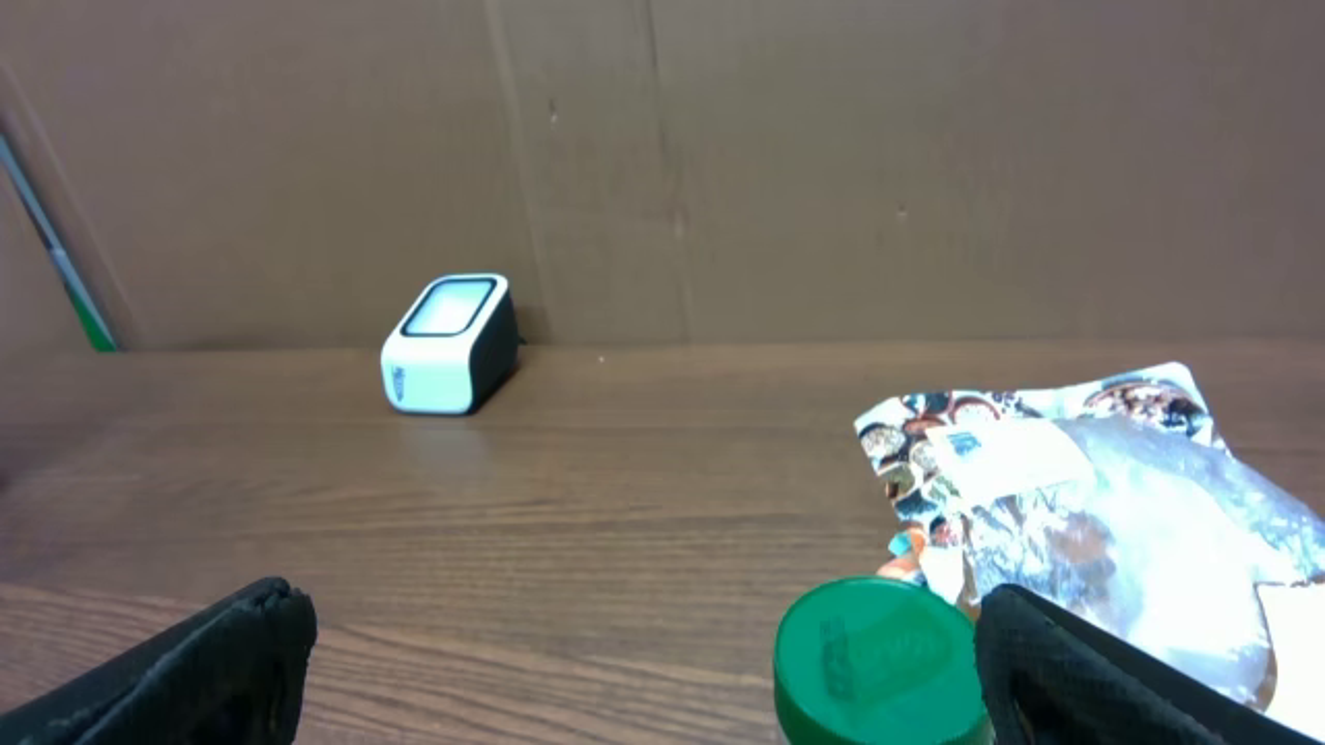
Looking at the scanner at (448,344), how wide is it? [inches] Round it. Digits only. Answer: 5
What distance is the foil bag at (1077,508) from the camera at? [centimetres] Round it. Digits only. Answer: 25
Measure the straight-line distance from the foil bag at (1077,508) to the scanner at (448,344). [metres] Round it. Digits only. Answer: 0.47
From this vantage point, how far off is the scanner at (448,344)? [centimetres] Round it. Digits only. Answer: 57
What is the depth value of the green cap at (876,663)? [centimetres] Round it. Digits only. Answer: 20
